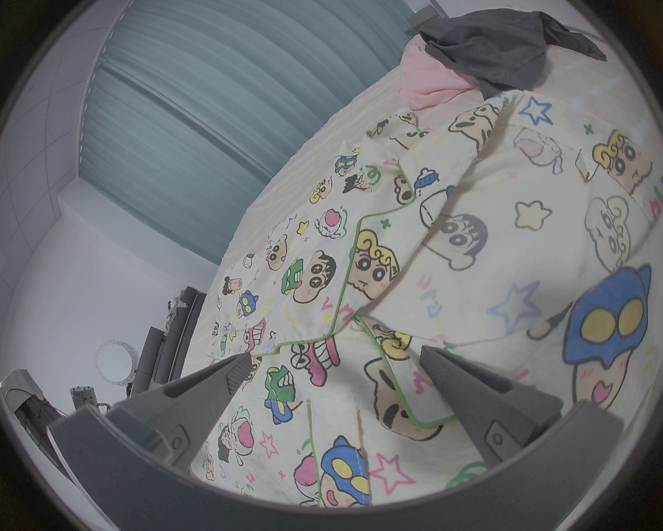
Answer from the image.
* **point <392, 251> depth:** 11.4 centimeters.
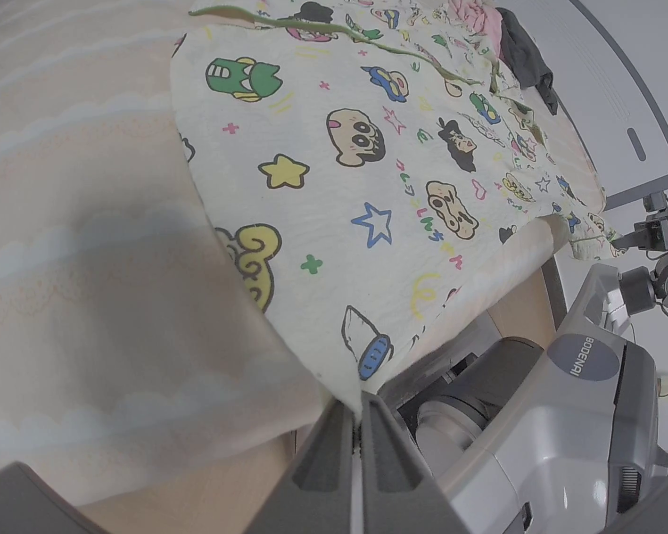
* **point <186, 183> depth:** 10.5 centimeters.
